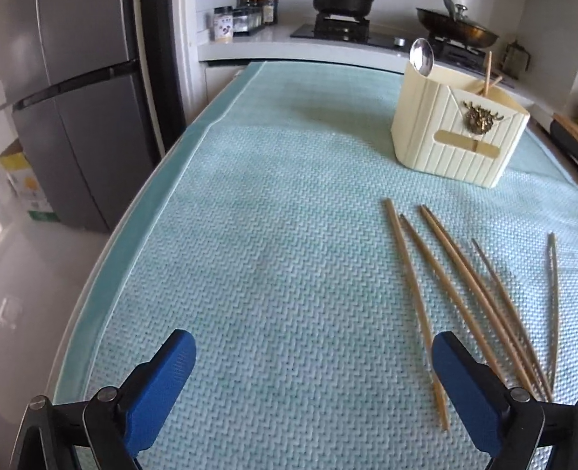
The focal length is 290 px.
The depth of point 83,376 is 16.1 centimetres.
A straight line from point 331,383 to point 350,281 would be 8.6 centimetres long.
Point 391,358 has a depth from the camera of 18.4 centimetres.
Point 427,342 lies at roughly 18.9 centimetres from the camera.
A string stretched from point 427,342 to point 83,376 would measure 26.9 centimetres.
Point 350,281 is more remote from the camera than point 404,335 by 3.4 centimetres.
